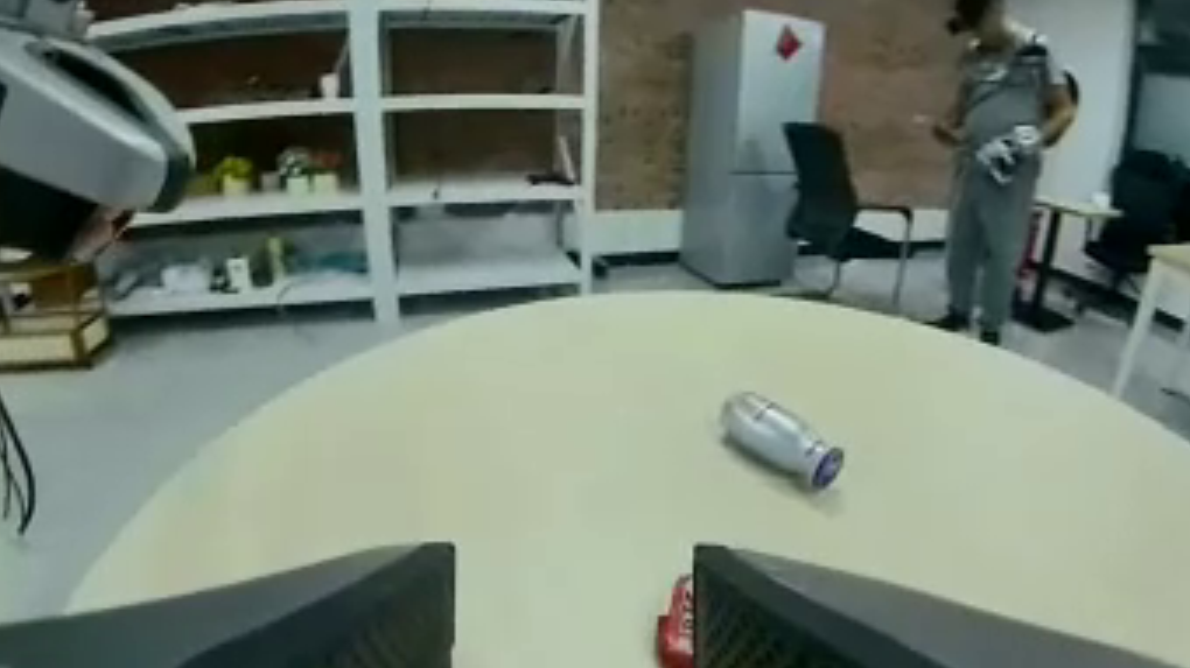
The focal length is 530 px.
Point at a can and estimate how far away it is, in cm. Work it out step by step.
Pixel: (778, 438)
Opposite edges: (721, 408), (837, 474)
Size in pixels = √((837 - 721)² + (474 - 408)²) = 133 px
Physical size ≈ 10.6 cm
Depth = focal length × physical size / size in pixels = 530 × 10.6 / 133 = 42.2 cm
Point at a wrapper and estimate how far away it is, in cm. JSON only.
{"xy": [673, 624], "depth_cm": 25.6}
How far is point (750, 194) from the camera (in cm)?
270.0
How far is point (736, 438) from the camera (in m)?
0.426
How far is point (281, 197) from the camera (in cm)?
217.0
